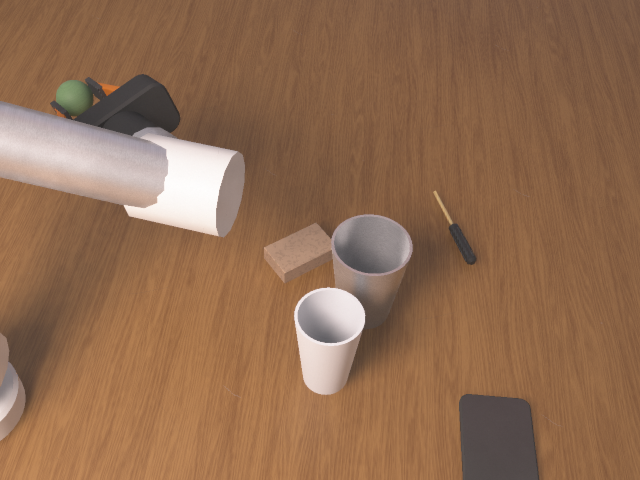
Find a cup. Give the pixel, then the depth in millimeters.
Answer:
(371, 255), 846 millimeters

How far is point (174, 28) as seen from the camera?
122.6cm

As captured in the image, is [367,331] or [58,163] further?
[367,331]

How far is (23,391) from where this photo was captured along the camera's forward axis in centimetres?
76.8

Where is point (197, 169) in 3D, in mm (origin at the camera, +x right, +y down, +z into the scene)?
(-103, -59, 627)

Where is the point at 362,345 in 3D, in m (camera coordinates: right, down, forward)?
(0.047, 0.117, 0.833)

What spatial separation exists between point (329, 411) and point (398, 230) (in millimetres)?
204

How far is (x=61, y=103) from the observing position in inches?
31.93

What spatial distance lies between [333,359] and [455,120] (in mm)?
506

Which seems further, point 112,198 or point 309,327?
point 309,327

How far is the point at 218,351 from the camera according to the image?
82.1 centimetres

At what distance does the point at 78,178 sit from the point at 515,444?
1.606ft

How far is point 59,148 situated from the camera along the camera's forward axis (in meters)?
0.592

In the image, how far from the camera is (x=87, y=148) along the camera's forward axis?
1.975ft

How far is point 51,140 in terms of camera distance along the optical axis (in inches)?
23.23

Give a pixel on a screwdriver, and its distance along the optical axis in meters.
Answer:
[458,236], 0.928 meters

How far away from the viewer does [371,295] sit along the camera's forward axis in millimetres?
785

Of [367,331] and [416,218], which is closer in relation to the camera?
[367,331]

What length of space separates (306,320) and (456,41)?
0.666m
